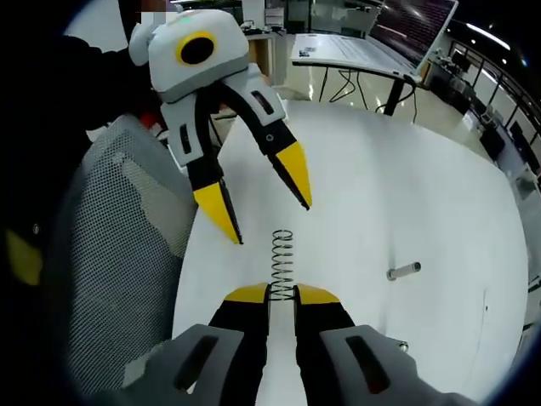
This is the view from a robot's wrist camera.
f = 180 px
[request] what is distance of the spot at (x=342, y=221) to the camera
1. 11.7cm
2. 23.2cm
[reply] 2. 23.2cm
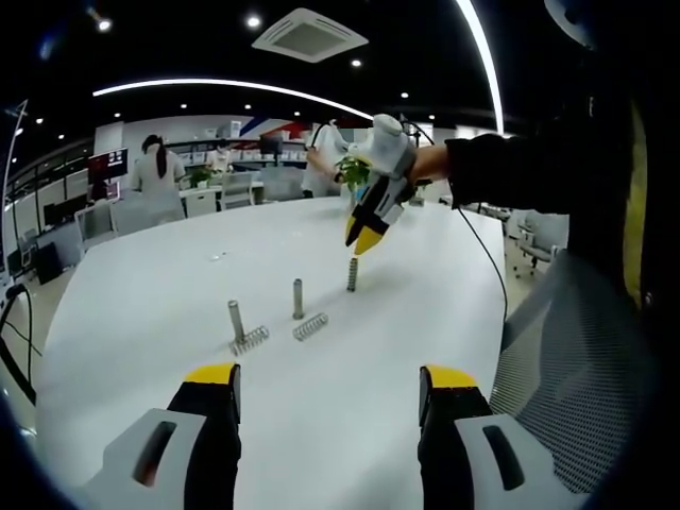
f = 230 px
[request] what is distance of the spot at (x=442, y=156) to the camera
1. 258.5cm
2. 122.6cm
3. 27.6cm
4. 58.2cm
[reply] 3. 27.6cm
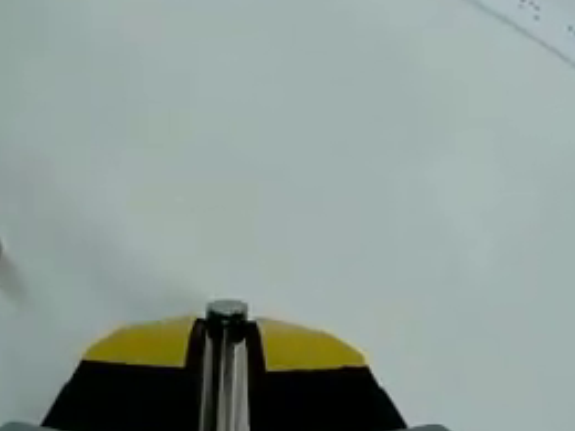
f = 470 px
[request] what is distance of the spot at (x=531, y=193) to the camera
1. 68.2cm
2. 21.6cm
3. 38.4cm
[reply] 2. 21.6cm
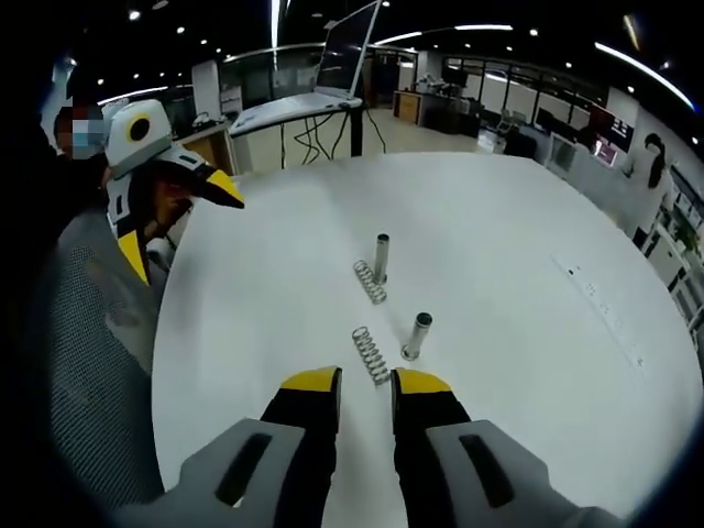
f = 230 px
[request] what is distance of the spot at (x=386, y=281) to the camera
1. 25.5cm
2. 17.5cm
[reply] 1. 25.5cm
